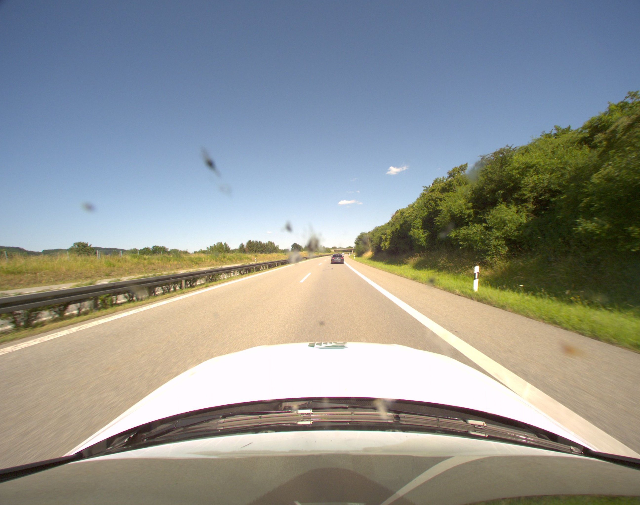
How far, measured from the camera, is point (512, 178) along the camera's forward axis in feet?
41.0

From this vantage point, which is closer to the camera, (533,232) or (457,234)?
(533,232)

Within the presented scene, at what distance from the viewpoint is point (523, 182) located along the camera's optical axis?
1222 centimetres

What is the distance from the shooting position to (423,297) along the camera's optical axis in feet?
25.8

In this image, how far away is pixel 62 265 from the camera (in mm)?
22641

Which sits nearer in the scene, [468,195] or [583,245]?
[583,245]

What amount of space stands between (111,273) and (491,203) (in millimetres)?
35043

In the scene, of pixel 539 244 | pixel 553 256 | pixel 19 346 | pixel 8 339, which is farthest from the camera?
pixel 539 244

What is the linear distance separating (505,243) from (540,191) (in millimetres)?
3031

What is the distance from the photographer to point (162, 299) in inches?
312

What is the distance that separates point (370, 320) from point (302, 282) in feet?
23.8

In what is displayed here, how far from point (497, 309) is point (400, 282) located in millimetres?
5970

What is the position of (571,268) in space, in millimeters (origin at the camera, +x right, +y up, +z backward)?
(8720, -624, -8438)

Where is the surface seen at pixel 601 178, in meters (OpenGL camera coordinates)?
(9.18, 2.38, -7.94)

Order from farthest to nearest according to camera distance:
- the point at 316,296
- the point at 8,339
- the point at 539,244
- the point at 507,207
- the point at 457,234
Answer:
the point at 457,234 > the point at 507,207 > the point at 539,244 > the point at 316,296 > the point at 8,339

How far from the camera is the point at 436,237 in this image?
74.6 ft

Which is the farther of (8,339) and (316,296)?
(316,296)

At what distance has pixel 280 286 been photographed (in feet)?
35.1

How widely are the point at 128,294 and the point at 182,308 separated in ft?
10.5

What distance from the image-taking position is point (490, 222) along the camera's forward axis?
12.4 metres

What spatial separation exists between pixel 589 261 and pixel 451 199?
30.7 ft

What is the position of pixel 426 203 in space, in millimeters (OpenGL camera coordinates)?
(10188, 4654, -23825)

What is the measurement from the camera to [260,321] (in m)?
5.32
